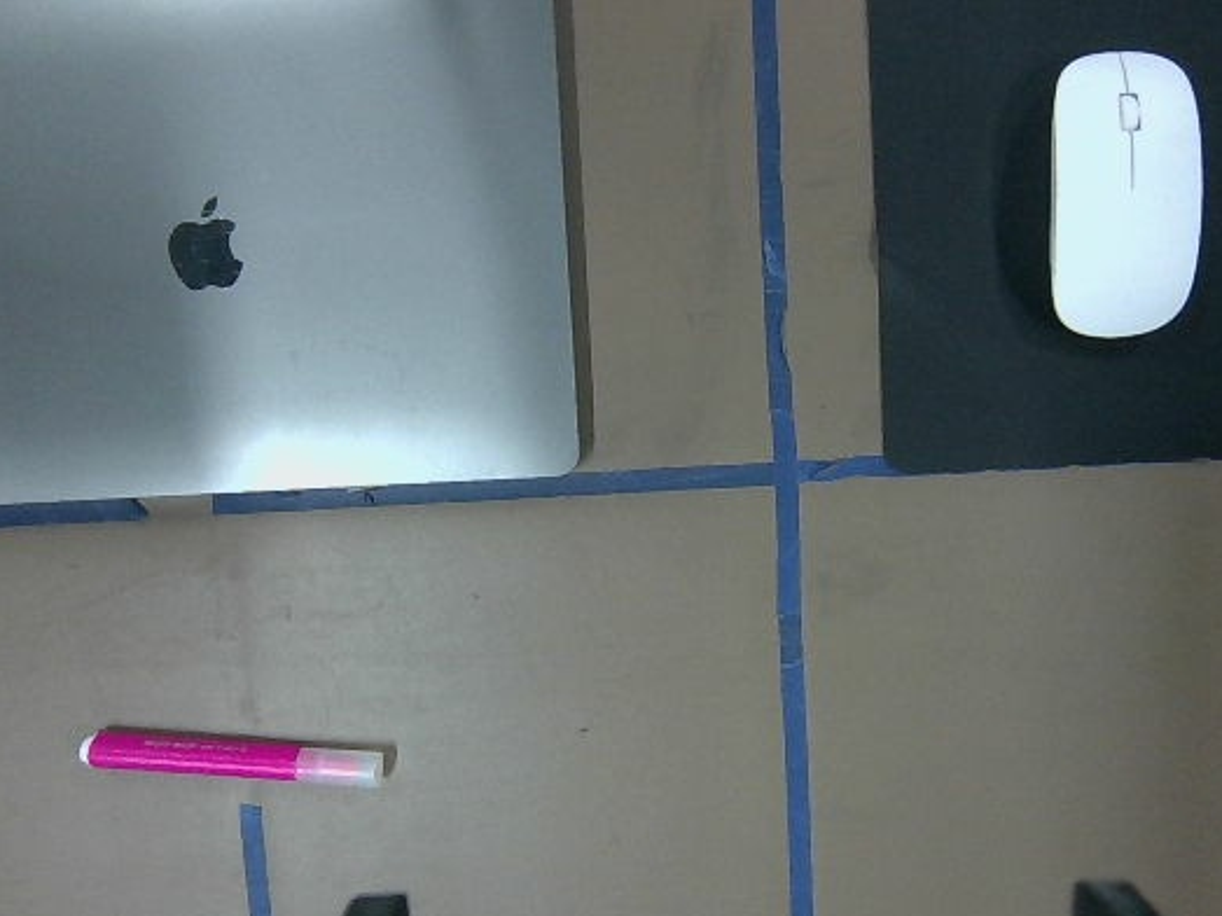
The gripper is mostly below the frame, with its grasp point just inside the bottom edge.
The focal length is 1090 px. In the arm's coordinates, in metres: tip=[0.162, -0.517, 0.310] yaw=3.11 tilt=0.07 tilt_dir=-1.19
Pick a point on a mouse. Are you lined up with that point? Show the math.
Mouse: at (1127, 195)
Where the gripper would land: (706, 621)
Error right in the image ~ 0.169 m
Error up in the image ~ 0.171 m
Image right, in the arm's axes = (cos(yaw), sin(yaw)) = (cos(3.11), sin(3.11)) = (-1.000, 0.032)
Image up, in the arm's axes = (-sin(yaw), cos(yaw)) = (-0.032, -1.000)
Move = error right * image right + error up * image up = 0.169 * (-1.000, 0.032) + 0.171 * (-0.032, -1.000) = (-0.174, -0.166) m
Goal = tip + move = (0.162, -0.517) + (-0.174, -0.166) = (-0.012, -0.683) m
Length of the move = sqrt((-0.174)**2 + (-0.166)**2) = 0.240 m
Lined up (within 0.02 m)? 0.240 >= 0.02, so no
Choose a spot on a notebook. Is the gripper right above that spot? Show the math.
Notebook: at (230, 220)
Where the gripper would land: (706, 621)
Error right in the image ~ -0.197 m
Error up in the image ~ 0.174 m
Image right, in the arm's axes = (cos(yaw), sin(yaw)) = (cos(3.11), sin(3.11)) = (-1.000, 0.032)
Image up, in the arm's axes = (-sin(yaw), cos(yaw)) = (-0.032, -1.000)
Move = error right * image right + error up * image up = -0.197 * (-1.000, 0.032) + 0.174 * (-0.032, -1.000) = (0.191, -0.180) m
Goal = tip + move = (0.162, -0.517) + (0.191, -0.180) = (0.353, -0.697) m
Length of the move = sqrt(0.191**2 + (-0.180)**2) = 0.262 m
Lined up (within 0.02 m)? 0.262 >= 0.02, so no
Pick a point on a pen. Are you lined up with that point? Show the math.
Pen: at (234, 758)
Where the gripper would land: (706, 621)
Error right in the image ~ -0.210 m
Error up in the image ~ -0.058 m
Image right, in the arm's axes = (cos(yaw), sin(yaw)) = (cos(3.11), sin(3.11)) = (-1.000, 0.032)
Image up, in the arm's axes = (-sin(yaw), cos(yaw)) = (-0.032, -1.000)
Move = error right * image right + error up * image up = -0.210 * (-1.000, 0.032) + (-0.058) * (-0.032, -1.000) = (0.212, 0.051) m
Goal = tip + move = (0.162, -0.517) + (0.212, 0.051) = (0.374, -0.466) m
Length of the move = sqrt(0.212**2 + 0.051**2) = 0.218 m
Lined up (within 0.02 m)? 0.218 >= 0.02, so no
